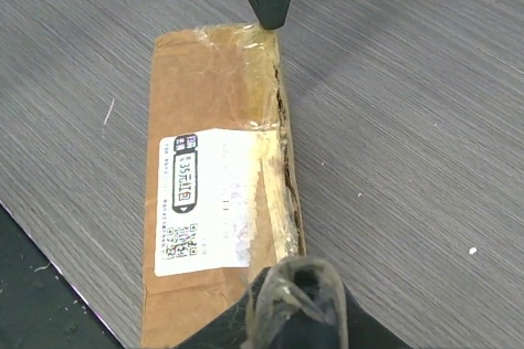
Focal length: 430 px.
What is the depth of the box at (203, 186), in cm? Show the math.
Physical size ≈ 7.5 cm
Edges: (148, 186), (297, 188)
Size in pixels = √((297 - 148)² + (188 - 186)²) = 149 px
Distance = focal length · physical size / size in pixels = 430 · 7.5 / 149 = 21.6 cm
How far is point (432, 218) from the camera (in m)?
0.28
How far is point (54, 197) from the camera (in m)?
0.30
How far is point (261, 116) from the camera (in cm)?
22.7
